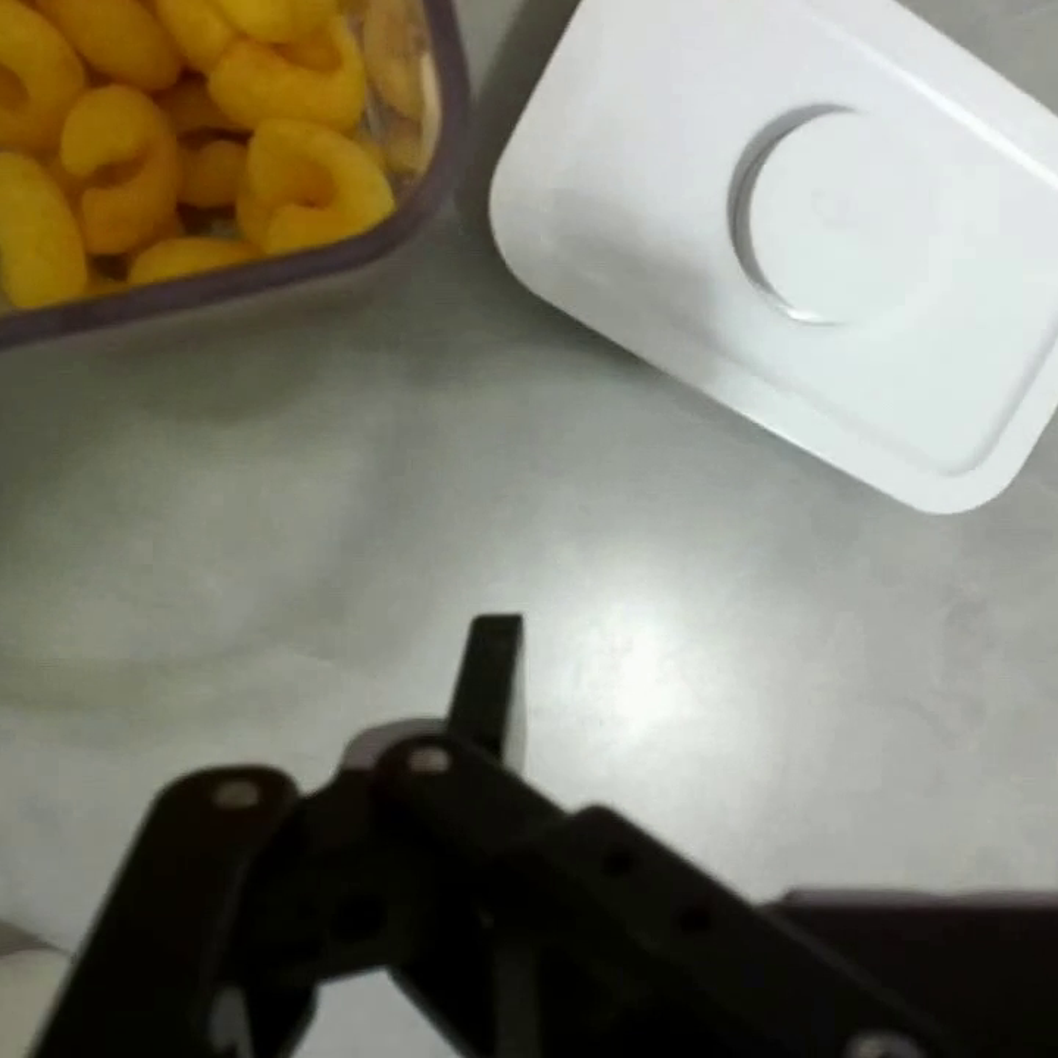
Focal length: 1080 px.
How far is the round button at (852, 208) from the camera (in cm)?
30.7
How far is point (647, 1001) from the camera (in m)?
0.079
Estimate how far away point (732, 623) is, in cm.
31.8
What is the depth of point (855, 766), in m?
0.334
